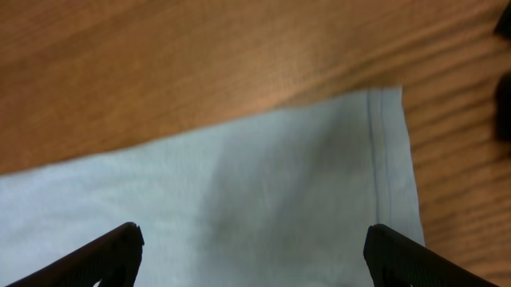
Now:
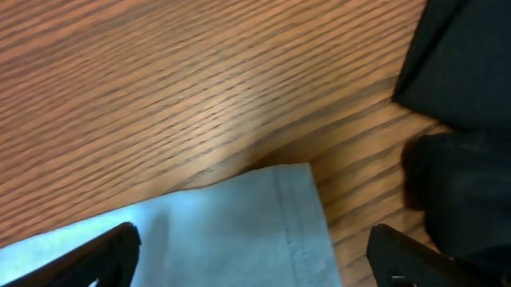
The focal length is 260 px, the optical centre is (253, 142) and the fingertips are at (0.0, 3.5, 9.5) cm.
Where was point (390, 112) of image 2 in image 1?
[490, 44]
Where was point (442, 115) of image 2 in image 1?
out of view
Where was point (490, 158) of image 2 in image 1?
out of view
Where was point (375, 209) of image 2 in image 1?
[460, 138]
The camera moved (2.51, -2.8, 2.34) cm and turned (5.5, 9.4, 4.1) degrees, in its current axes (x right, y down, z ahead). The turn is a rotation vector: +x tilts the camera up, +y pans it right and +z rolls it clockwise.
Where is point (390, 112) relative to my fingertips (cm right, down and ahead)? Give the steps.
Match in image 1: (490, 44)
Lens distortion: small
With the camera's turn undone = (490, 44) rotated by (-5.5, -9.4, -4.1) degrees = (411, 68)
Disparity in y = 68 - 112 = -44 px
Pixels from centre = 68 - 142 = -74 px
Depth = (focal length * move down - pixels from centre * move ahead) / disparity = (260 * (-2.8) - (-74) * 2.34) / (-44) = (-728 - (-173.16)) / (-44) = -554.84 / (-44) = 12.6 cm
Right of the camera = (x - centre x) * depth / focal length = (390 - 253) * 12.6 / 260 = 6.6 cm
Down from the camera = (y - centre y) * depth / focal length = (112 - 142) * 12.6 / 260 = -1.5 cm
From the fingertips = (right, down, depth) - fingertips = (6.6, -1.5, 12.6) - (0.0, 3.5, 9.5) = (6.6, -5.0, 3.1) cm
If I closed now, would that point be between the fingertips? no
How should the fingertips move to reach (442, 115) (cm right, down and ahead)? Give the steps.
Match in image 1: out of view, so can't triangulate
Estimated depth ≈ 11.5 cm
Right of the camera = (x - centre x) * depth / focal length = (442 - 253) * 11.5 / 260 = 8.4 cm
Down from the camera = (y - centre y) * depth / focal length = (115 - 142) * 11.5 / 260 = -1.2 cm
From the fingertips = (right, down, depth) - fingertips = (8.4, -1.2, 11.5) - (0.0, 3.5, 9.5) = (8.4, -4.7, 2.0) cm
If I closed now, would that point be between the fingertips? no
